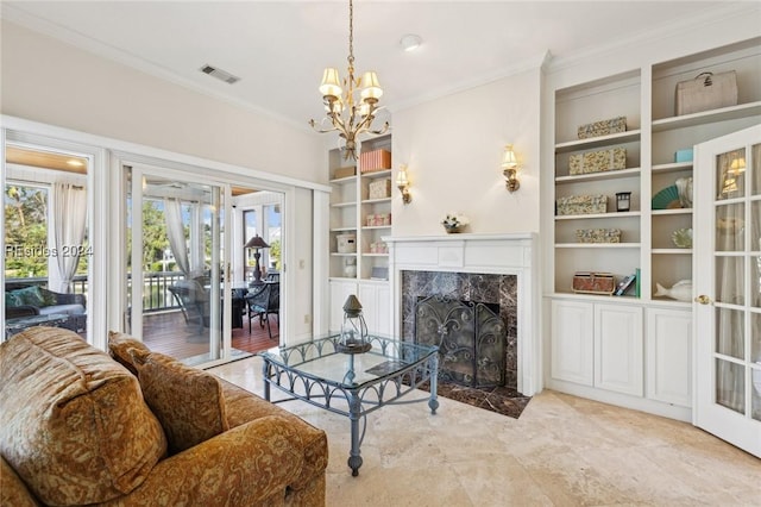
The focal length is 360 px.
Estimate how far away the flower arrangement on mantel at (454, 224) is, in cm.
350.4
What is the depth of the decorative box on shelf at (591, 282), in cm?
309.0
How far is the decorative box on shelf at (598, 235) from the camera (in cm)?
308.3
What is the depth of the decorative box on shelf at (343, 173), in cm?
480.9
